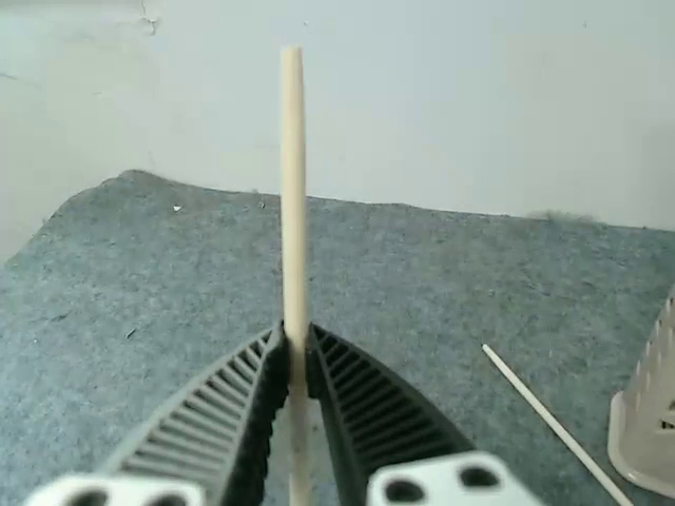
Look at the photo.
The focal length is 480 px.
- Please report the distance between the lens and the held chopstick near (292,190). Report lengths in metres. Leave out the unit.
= 0.128
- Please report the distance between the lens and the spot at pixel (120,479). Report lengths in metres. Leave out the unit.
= 0.071
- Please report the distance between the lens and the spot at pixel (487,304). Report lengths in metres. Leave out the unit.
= 0.379
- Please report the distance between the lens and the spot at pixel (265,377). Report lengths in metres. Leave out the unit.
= 0.102
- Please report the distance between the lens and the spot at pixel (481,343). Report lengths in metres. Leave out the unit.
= 0.352
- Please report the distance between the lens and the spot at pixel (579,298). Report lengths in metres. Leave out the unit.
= 0.382
